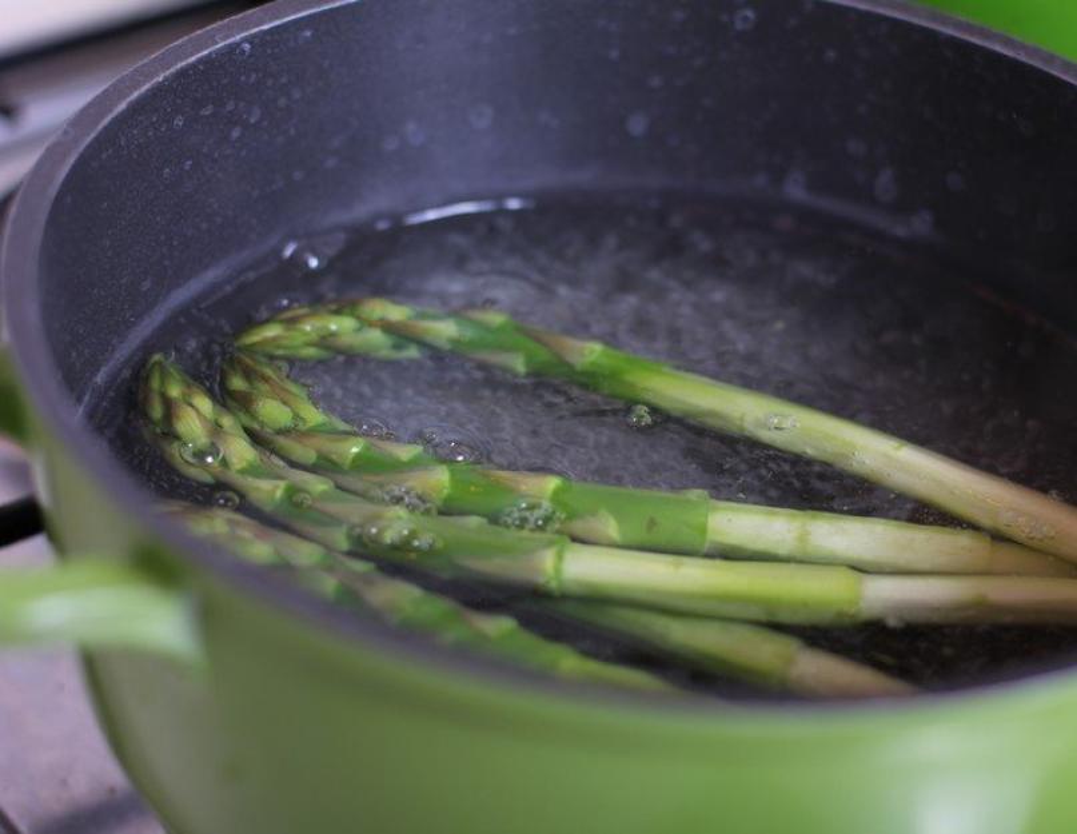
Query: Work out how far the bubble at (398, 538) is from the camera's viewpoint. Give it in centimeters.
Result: Approximately 43.3 centimeters.
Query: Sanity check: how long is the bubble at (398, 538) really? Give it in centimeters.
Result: 1.8 centimeters, roughly.
